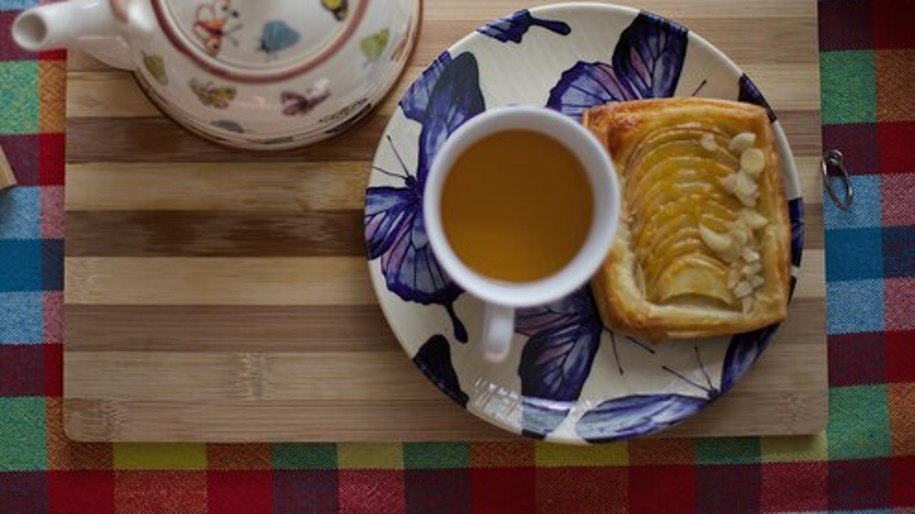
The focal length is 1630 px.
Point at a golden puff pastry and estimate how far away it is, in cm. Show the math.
Position in the image: (694, 219)
Edges: (684, 98), (703, 335)
Size in pixels = √((703 − 684)² + (335 − 98)²) = 238 px
Physical size ≈ 10.8 cm
Depth = focal length × physical size ÷ size in pixels = 1630 × 10.8 ÷ 238 = 74.0 cm
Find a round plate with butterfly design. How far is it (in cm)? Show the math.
Position in the image: (568, 330)
Edges: (542, 8), (557, 440)
Size in pixels = √((557 − 542)² + (440 − 8)²) = 432 px
Physical size ≈ 20.0 cm
Depth = focal length × physical size ÷ size in pixels = 1630 × 20.0 ÷ 432 = 75.5 cm
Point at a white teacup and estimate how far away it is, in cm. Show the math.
Position in the image: (573, 267)
Edges: (492, 359), (549, 110)
Size in pixels = √((549 − 492)² + (359 − 110)²) = 255 px
Physical size ≈ 11.0 cm
Depth = focal length × physical size ÷ size in pixels = 1630 × 11.0 ÷ 255 = 70.3 cm
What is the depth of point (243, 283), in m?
0.772
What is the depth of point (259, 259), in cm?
77.2
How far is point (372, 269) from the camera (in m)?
0.747
